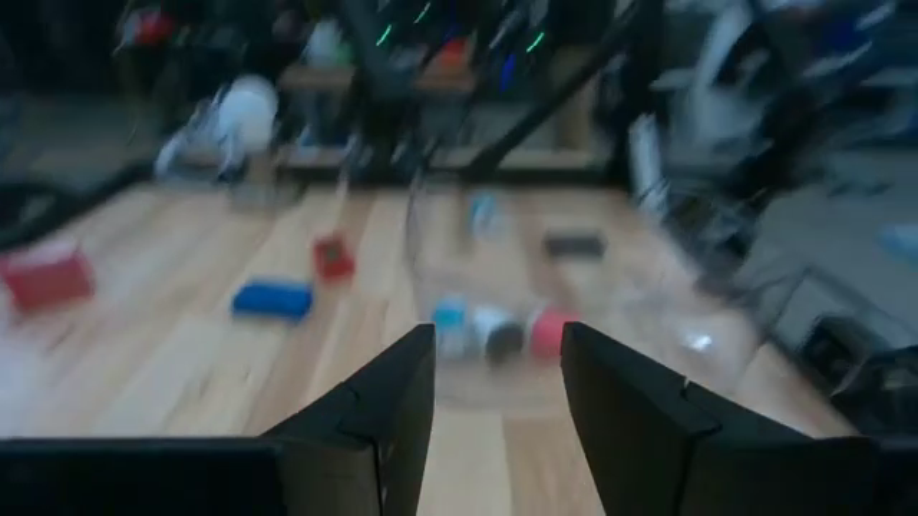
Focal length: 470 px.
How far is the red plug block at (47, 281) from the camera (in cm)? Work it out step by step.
True span ≈ 5.2 cm
Opposite edges: (38, 247), (54, 305)
Span in pixels = sqrt((54 - 38)^2 + (305 - 247)^2) = 60 px
Depth = focal length * true span / span in pixels = 470 * 5.2 / 60 = 40.7 cm
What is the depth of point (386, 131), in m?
0.666
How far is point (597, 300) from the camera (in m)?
0.446
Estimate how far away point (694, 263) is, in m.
0.522
